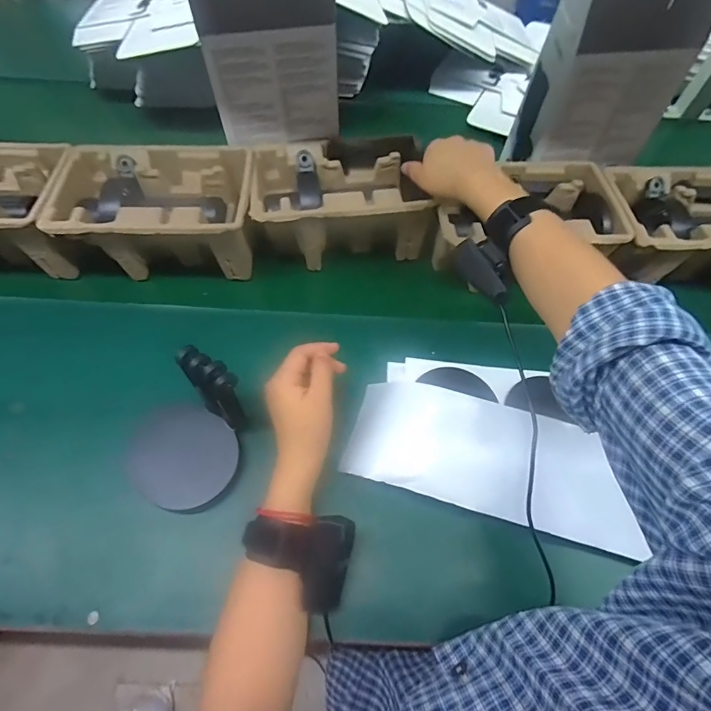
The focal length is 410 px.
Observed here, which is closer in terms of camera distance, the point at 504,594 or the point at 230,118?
the point at 504,594

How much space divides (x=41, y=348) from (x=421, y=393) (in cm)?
44.8

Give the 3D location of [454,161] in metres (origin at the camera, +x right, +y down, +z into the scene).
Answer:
(0.103, -0.203, 0.431)

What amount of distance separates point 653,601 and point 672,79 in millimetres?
541

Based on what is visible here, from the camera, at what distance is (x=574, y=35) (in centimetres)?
45.7

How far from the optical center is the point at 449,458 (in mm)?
402

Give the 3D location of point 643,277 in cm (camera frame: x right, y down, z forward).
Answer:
(38.1, -10.4, 54.3)

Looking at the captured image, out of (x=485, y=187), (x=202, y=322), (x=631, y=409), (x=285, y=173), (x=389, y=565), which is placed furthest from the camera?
(x=285, y=173)

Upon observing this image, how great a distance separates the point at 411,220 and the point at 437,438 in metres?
0.283

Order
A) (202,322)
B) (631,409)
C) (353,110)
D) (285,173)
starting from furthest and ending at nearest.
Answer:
(353,110)
(285,173)
(202,322)
(631,409)

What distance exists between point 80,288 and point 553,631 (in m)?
0.619

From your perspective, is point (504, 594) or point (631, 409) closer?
point (631, 409)

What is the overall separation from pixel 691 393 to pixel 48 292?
67.2 centimetres

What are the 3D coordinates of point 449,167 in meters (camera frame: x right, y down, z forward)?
(0.097, -0.194, 0.425)

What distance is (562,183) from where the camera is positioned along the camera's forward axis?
0.529m

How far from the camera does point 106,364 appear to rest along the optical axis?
487 millimetres

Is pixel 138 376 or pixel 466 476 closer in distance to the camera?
pixel 466 476

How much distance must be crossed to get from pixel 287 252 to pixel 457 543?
16.87 inches

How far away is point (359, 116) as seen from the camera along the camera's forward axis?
2.487 ft

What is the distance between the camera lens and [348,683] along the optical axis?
1.666 feet

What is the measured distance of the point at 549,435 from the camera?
1.398ft

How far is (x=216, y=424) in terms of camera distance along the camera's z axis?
1.436ft

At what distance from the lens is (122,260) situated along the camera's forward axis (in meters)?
0.527
